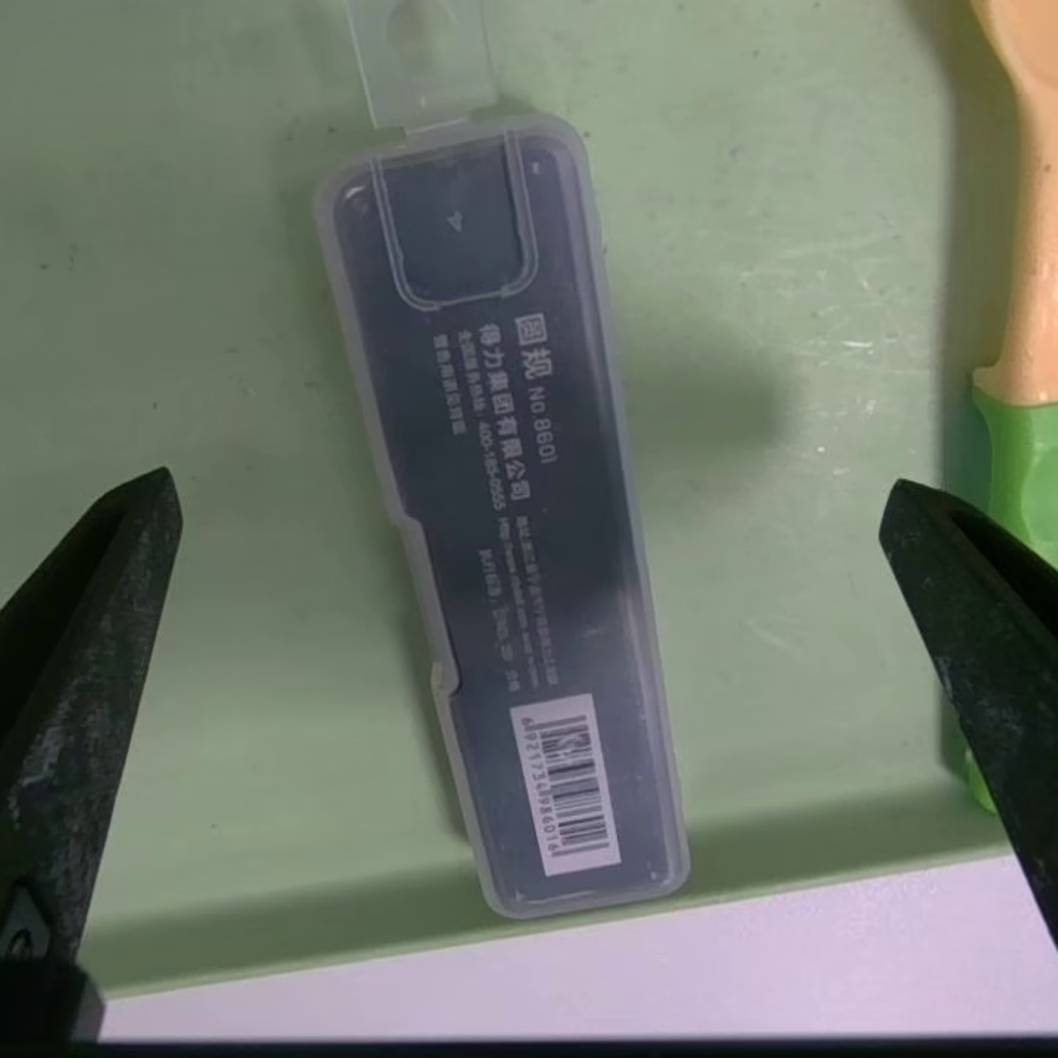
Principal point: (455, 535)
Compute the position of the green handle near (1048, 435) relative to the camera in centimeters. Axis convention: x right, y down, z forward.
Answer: (8.4, -1.4, 13.3)
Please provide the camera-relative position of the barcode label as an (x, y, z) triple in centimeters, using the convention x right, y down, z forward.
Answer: (1.6, 3.1, 14.8)
